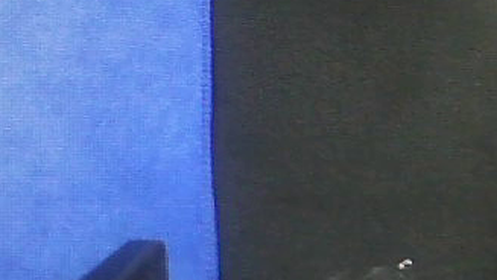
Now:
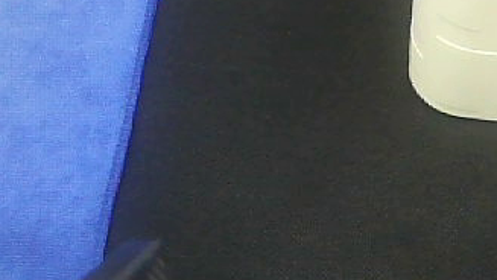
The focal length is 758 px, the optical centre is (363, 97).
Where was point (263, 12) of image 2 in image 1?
out of view
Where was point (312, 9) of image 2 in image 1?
out of view
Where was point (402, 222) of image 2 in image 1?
[480, 127]
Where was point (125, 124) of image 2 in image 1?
[204, 44]
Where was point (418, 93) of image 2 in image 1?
out of view
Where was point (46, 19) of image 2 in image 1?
out of view
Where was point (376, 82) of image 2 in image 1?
out of view
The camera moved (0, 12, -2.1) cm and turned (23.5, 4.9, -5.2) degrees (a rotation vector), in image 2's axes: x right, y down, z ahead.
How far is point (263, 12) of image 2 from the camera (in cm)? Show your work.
In image 1: out of view, so can't triangulate
Depth ≈ 48.8 cm
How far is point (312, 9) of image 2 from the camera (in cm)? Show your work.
In image 1: out of view, so can't triangulate
Depth ≈ 49.4 cm
